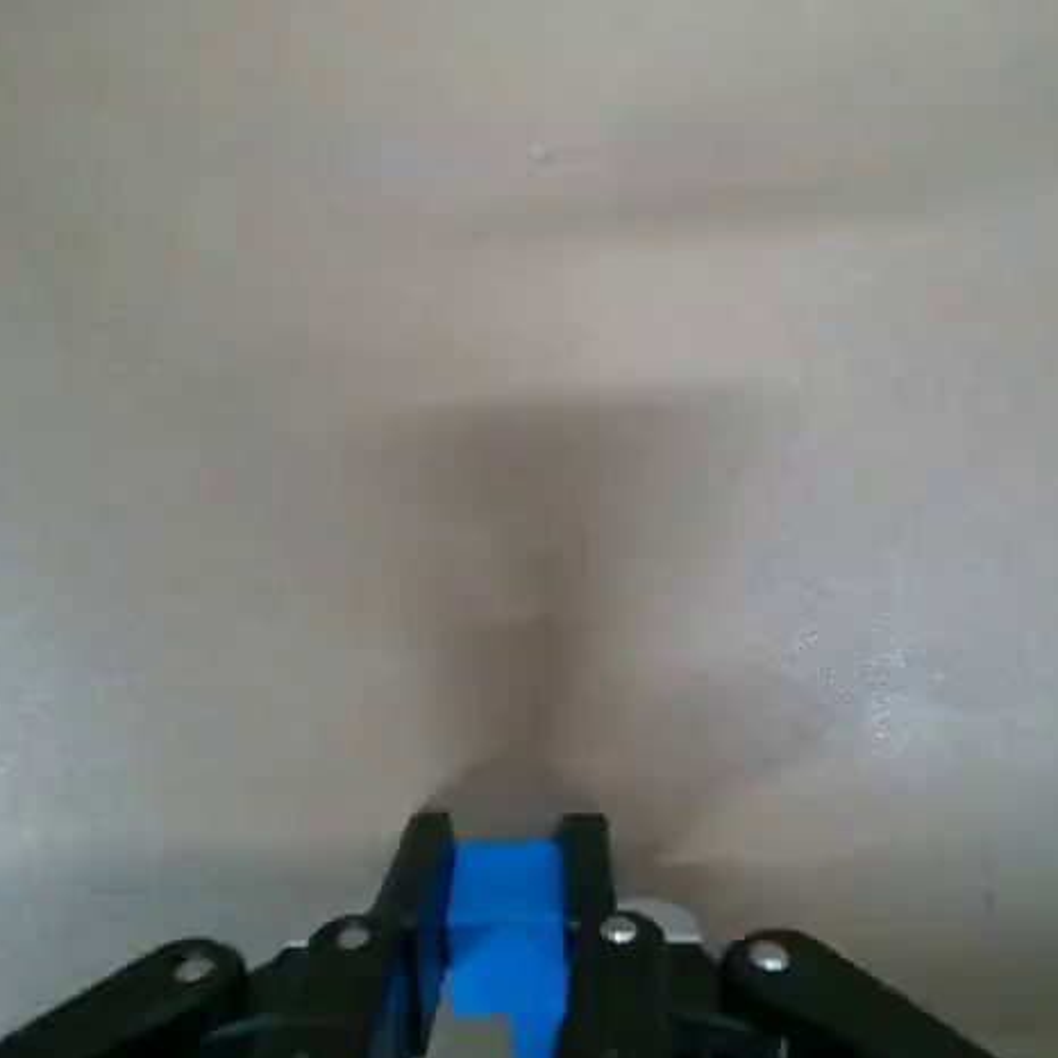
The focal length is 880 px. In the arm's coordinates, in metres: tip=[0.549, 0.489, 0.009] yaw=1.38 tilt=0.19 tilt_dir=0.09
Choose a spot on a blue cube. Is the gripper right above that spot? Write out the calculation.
Blue cube: at (502, 943)
Spot straight below the gripper: (517, 852)
Gap right in the picture ≈ -0.002 m
Gap up in the picture ≈ 0.003 m
Picture right, in the arm's axes = (cos(yaw), sin(yaw)) = (cos(1.38), sin(1.38)) = (0.190, 0.982)
Picture up, in the arm's axes = (-sin(yaw), cos(yaw)) = (-0.982, 0.190)
Move = gap right × picture right + gap up × picture up = -0.002 × (0.190, 0.982) + 0.003 × (-0.982, 0.190) = (-0.003, -0.001) m
New position = tip + move = (0.549, 0.489) + (-0.003, -0.001) = (0.546, 0.488) m
Length of the move = √((-0.003)² + (-0.001)²) = 0.003 m
Lined up (within 0.02 m)? 0.003 < 0.02, so yes
